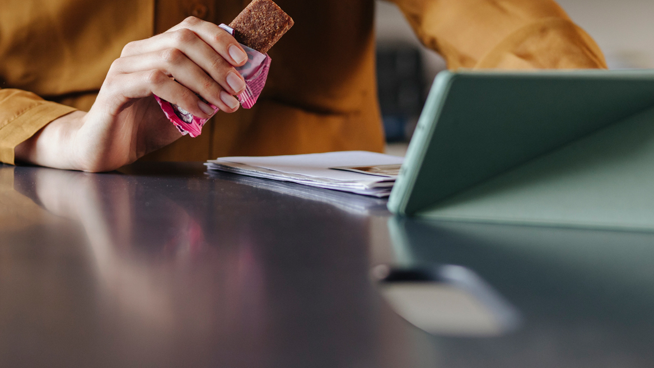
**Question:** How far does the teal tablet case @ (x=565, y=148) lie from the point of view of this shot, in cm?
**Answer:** 86.2 centimetres

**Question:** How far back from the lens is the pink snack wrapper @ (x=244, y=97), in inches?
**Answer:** 39.9 inches

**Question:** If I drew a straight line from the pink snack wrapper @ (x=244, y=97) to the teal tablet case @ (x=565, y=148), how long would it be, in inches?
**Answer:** 11.0 inches

